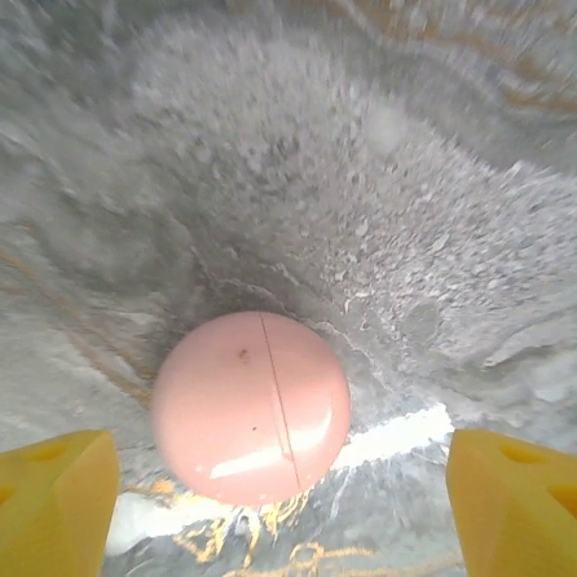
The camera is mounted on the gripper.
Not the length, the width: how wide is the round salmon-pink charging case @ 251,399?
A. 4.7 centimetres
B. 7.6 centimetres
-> A
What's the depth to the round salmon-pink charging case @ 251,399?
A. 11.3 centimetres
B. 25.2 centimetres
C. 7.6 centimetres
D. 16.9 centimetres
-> A
